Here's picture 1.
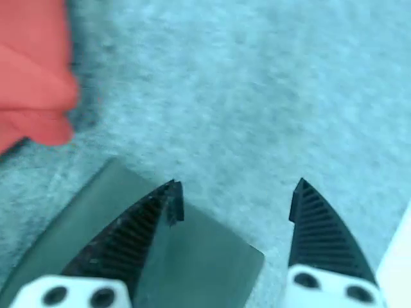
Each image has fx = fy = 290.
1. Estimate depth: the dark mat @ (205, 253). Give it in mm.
231
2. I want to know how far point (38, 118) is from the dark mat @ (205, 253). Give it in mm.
156
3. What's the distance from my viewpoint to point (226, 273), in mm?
241
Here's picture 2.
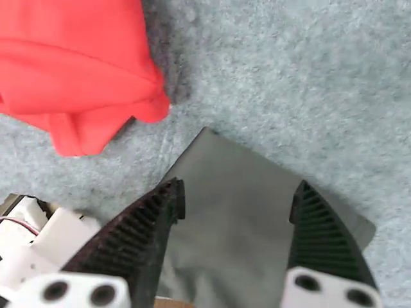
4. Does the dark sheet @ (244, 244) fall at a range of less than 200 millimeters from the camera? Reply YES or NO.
NO
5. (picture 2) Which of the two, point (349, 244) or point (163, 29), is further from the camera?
point (163, 29)
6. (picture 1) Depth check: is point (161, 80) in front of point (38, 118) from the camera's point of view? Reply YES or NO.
NO
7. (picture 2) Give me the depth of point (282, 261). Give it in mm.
260
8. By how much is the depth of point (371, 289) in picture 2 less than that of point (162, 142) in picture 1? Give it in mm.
139
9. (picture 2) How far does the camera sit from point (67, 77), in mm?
140
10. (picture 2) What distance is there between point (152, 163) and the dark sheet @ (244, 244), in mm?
107
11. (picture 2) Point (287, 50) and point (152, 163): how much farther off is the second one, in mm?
41
